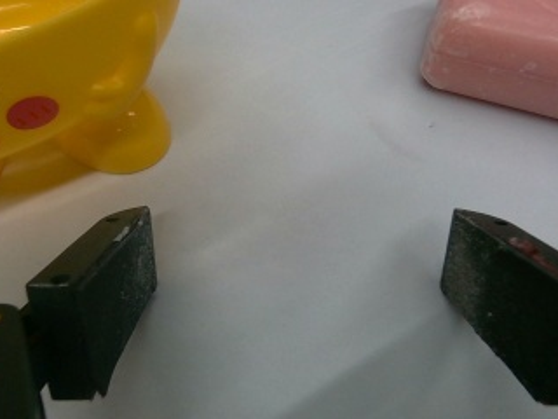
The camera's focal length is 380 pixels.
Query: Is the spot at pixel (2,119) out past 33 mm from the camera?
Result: yes
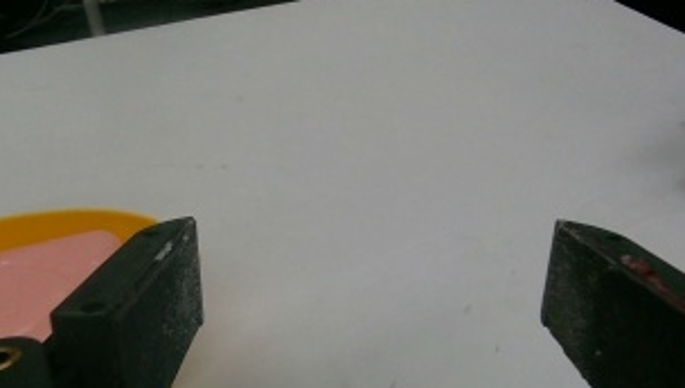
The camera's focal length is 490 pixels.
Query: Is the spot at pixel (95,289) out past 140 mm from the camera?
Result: no
